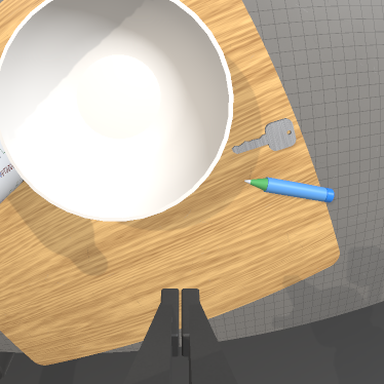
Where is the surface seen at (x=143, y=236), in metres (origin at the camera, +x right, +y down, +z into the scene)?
(-0.046, 0.042, 0.300)

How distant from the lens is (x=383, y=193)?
0.958 feet

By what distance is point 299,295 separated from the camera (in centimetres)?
34.1

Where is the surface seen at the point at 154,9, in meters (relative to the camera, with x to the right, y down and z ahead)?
(-0.024, -0.120, 0.189)

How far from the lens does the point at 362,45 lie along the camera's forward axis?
0.232 m

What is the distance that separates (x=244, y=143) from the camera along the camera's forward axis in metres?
0.263

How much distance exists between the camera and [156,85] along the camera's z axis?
0.785ft

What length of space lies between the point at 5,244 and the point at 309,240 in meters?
0.316

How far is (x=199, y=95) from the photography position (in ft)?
0.743

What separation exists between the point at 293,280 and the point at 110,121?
0.809ft

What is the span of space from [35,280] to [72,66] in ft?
0.765

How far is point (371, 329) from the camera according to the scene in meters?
0.539

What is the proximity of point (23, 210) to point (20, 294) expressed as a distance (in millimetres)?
118

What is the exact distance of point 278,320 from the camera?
35.7 cm
